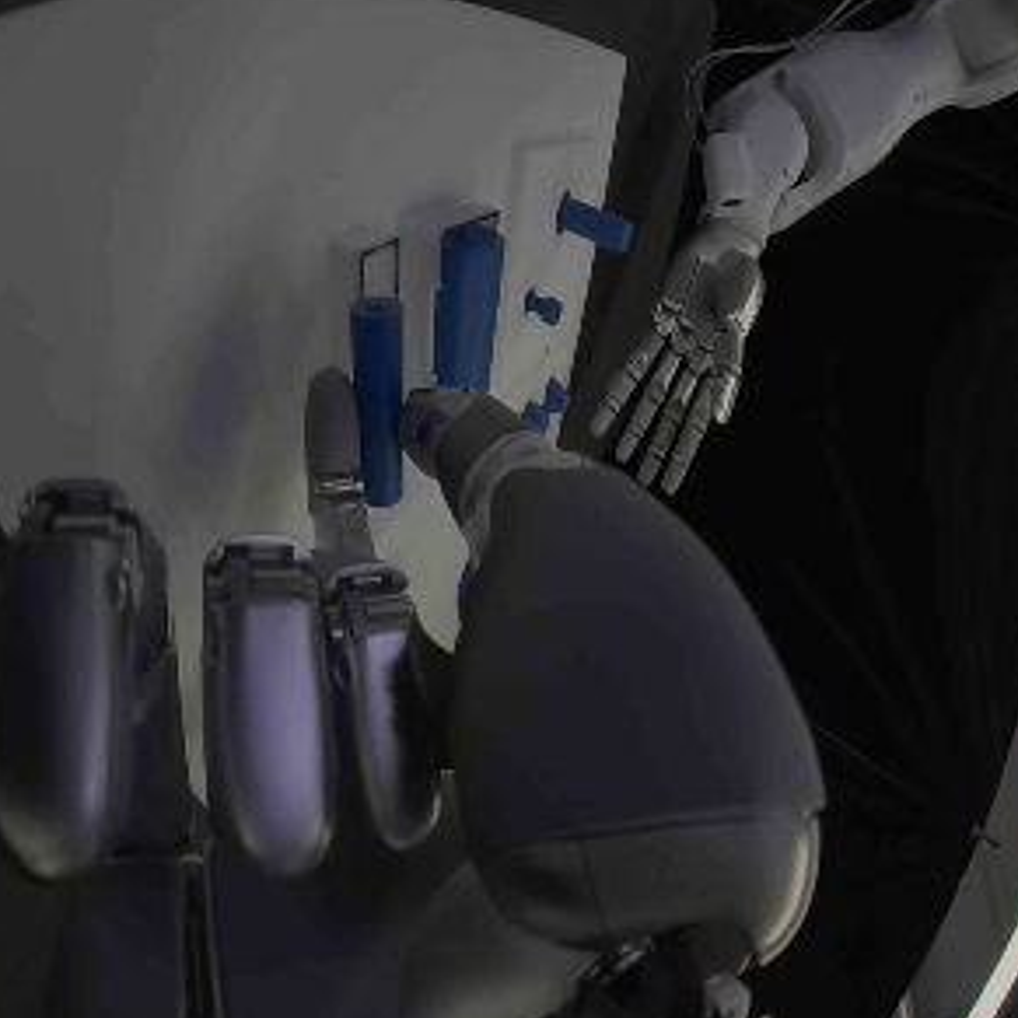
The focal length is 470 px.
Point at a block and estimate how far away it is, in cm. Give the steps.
Location: (467, 292)
Endpoints: (435, 298), (498, 305)
Apparent size = √((498 - 435)² + (305 - 298)²) = 63 px
True size ≈ 2.4 cm
Distance from the camera = focal length × true size / apparent size = 470 × 2.4 / 63 = 17.9 cm
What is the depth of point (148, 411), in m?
0.110
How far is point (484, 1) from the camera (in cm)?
14.8
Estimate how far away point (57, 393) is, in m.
0.086
